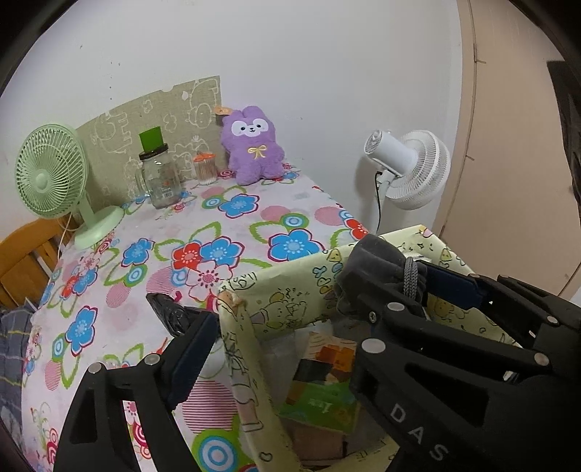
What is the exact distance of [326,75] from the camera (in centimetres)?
50.9

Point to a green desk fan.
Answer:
[55, 174]

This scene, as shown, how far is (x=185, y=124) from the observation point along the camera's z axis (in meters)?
0.472

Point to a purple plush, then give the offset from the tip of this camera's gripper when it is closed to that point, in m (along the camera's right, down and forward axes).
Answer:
(252, 145), offset (-0.094, -0.285, 0.337)

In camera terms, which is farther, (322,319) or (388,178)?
(388,178)

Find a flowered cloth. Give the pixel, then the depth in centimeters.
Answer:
(163, 254), 33.0 centimeters

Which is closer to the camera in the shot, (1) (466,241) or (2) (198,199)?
(2) (198,199)

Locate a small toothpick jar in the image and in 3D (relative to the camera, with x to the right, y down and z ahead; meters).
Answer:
(205, 167), at (-0.217, -0.215, 0.496)

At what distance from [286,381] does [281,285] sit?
9.1 cm

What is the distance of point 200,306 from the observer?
25.3 centimetres

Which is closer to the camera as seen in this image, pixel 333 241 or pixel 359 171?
pixel 333 241

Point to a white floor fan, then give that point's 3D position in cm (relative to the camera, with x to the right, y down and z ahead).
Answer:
[410,167], at (36.5, -26.8, 58.7)

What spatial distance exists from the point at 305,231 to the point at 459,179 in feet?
3.336

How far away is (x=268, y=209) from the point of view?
0.409 metres

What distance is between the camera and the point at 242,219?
1.270ft

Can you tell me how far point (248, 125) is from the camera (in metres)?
0.469

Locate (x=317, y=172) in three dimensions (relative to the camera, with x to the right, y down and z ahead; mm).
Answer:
(84, -276, 719)

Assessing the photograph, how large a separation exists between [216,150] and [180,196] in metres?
0.183

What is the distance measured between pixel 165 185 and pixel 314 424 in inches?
19.84

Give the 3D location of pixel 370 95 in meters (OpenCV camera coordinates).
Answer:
(0.264, -0.540, 0.588)

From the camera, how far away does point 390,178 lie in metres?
0.639

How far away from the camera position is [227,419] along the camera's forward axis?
0.512 ft
